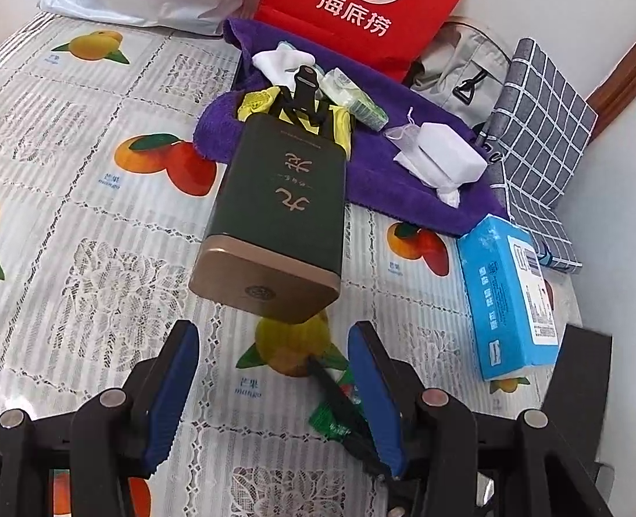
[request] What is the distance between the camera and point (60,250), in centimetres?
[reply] About 18 cm from the camera.
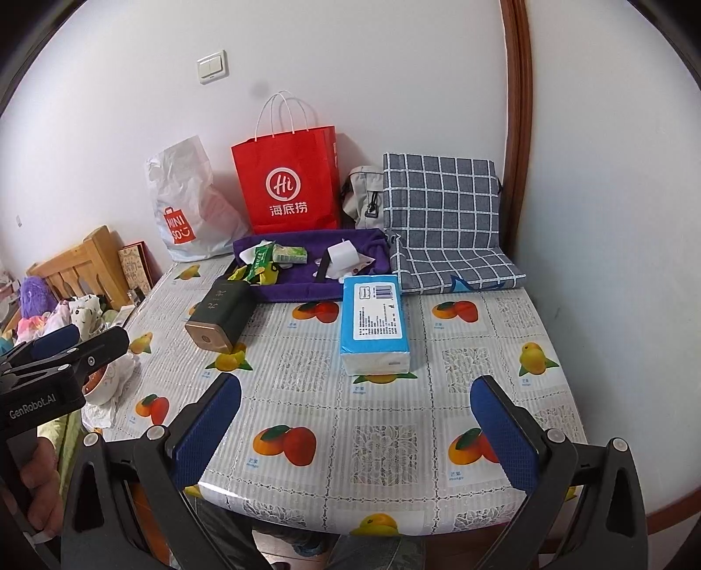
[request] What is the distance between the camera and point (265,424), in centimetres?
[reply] About 32 cm from the camera.
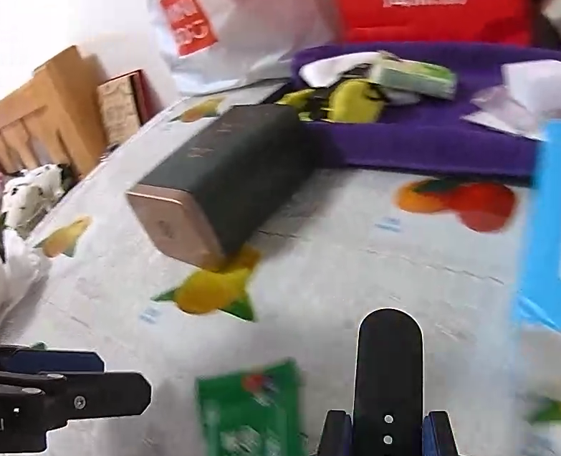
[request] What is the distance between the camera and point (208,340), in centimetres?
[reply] About 25 cm from the camera.
